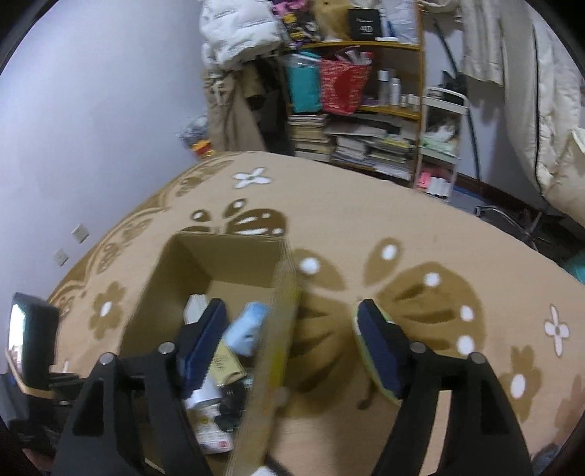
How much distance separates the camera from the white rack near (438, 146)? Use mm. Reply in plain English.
I'd say 736 mm.
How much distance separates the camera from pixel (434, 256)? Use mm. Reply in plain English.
I'd say 289 mm.
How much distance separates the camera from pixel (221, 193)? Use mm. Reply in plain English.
I'd say 471 mm.
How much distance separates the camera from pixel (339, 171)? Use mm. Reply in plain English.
I'd say 477 mm.
